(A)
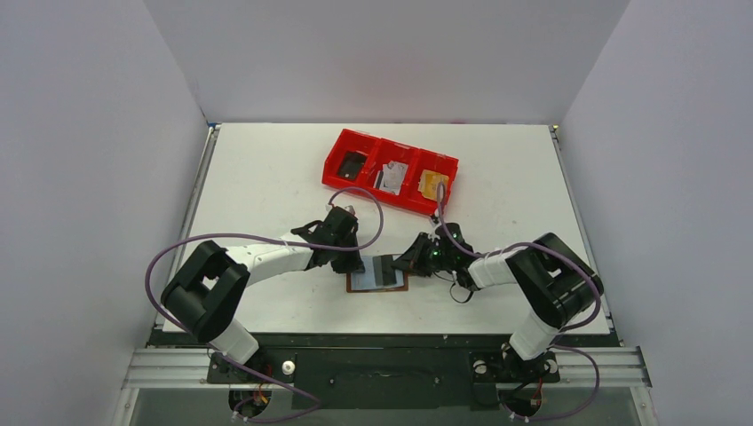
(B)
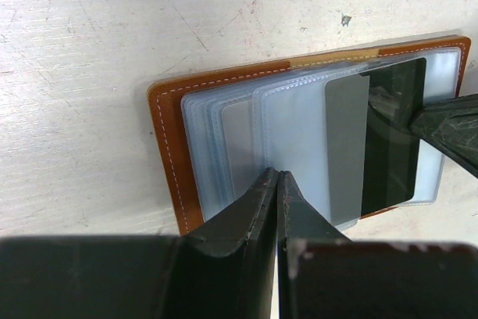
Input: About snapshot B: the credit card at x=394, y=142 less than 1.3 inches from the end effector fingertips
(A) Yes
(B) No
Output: (B)
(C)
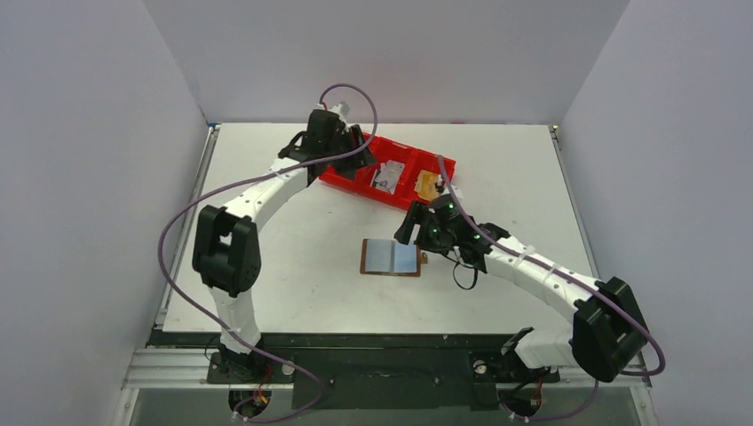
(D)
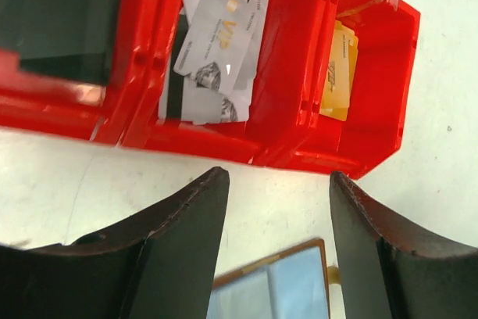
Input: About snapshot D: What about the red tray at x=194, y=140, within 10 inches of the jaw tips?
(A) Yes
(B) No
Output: (A)
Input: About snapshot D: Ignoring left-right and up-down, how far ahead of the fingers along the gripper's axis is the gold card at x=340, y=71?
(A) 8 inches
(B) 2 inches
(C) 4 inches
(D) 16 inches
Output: (A)
